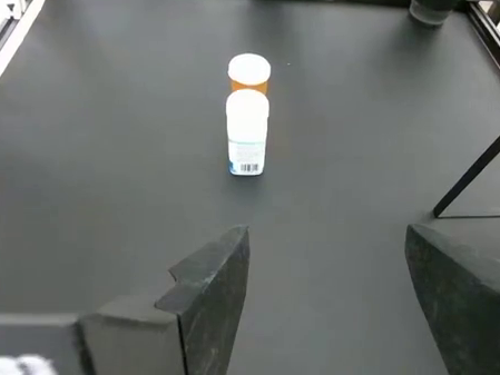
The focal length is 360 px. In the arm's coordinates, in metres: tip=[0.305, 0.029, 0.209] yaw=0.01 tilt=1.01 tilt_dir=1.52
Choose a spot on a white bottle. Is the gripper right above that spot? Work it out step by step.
White bottle: at (247, 102)
Where the gripper would land: (280, 367)
Error right in the picture ≈ -0.041 m
Error up in the picture ≈ 0.205 m
Picture right, in the arm's axes = (cos(yaw), sin(yaw)) = (cos(0.01), sin(0.01)) = (1.000, 0.010)
Picture up, in the arm's axes = (-sin(yaw), cos(yaw)) = (-0.010, 1.000)
Move = error right * picture right + error up * picture up = -0.041 * (1.000, 0.010) + 0.205 * (-0.010, 1.000) = (-0.043, 0.205) m
Goal = tip + move = (0.305, 0.029) + (-0.043, 0.205) = (0.262, 0.234) m
Length of the move = sqrt((-0.043)^2 + 0.205^2) = 0.209 m
Lined up (within 0.02 m)? 0.209 >= 0.02, so no
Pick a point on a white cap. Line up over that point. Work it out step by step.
White cap: at (250, 67)
Where the gripper would land: (280, 367)
Error right in the picture ≈ -0.044 m
Error up in the picture ≈ 0.282 m
Picture right, in the arm's axes = (cos(yaw), sin(yaw)) = (cos(0.01), sin(0.01)) = (1.000, 0.010)
Picture up, in the arm's axes = (-sin(yaw), cos(yaw)) = (-0.010, 1.000)
Move = error right * picture right + error up * picture up = -0.044 * (1.000, 0.010) + 0.282 * (-0.010, 1.000) = (-0.047, 0.282) m
Goal = tip + move = (0.305, 0.029) + (-0.047, 0.282) = (0.258, 0.311) m
Length of the move = sqrt((-0.047)^2 + 0.282^2) = 0.286 m
Already lined up (within 0.02 m)? 0.286 >= 0.02, so no
